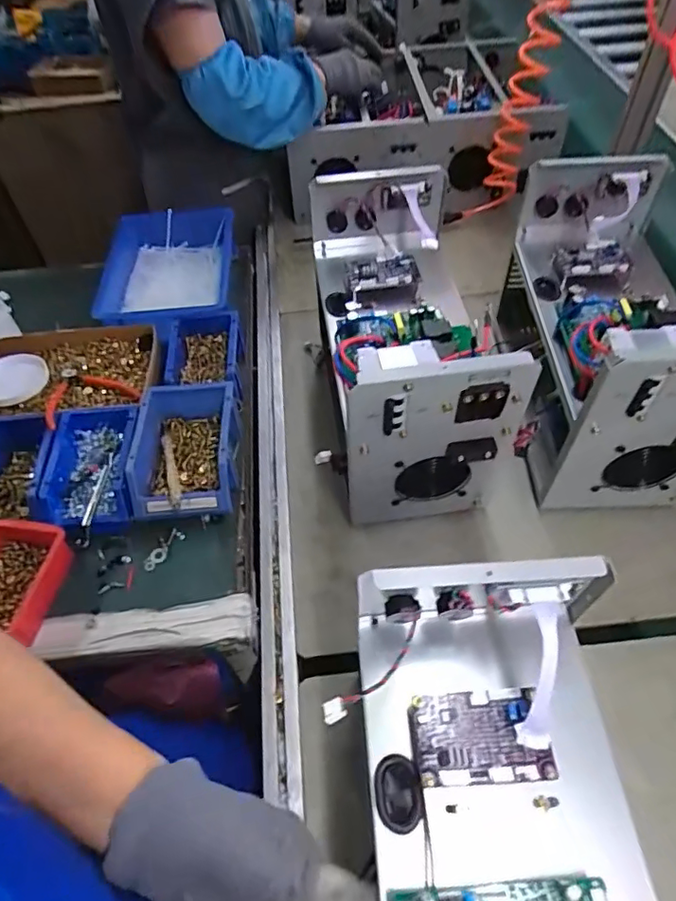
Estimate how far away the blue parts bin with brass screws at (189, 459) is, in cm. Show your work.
Endpoints: (182, 386), (182, 517)
Real size ≈ 17.5 cm
Apparent size = 517 − 386 = 131 px
Focal length ≈ 540 px
Distance = focal length × real size ÷ apparent size = 540 × 17.5 ÷ 131 = 72.1 cm
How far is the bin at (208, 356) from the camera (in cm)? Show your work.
Endpoints: (236, 312), (236, 394)
Real size ≈ 12.4 cm
Apparent size = 394 − 312 = 82 px
Distance = focal length × real size ÷ apparent size = 540 × 12.4 ÷ 82 = 81.7 cm
